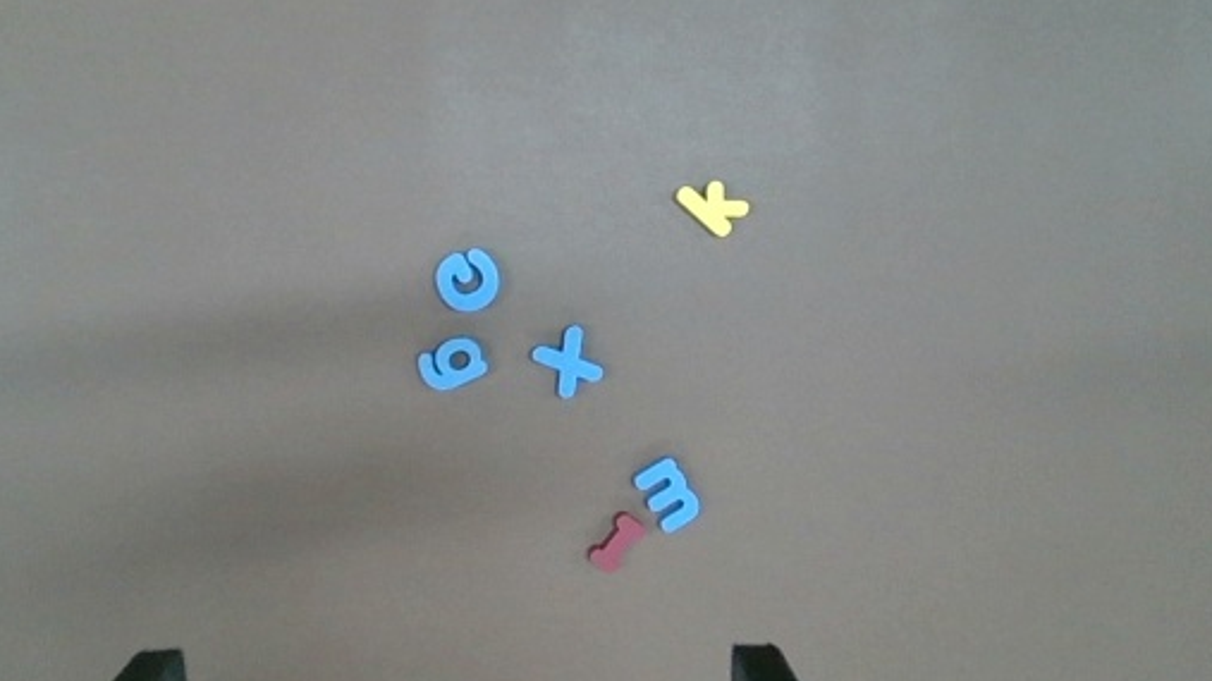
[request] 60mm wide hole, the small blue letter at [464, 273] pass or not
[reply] yes
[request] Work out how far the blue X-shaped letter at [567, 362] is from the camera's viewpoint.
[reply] The camera is 482mm from the blue X-shaped letter at [567, 362].
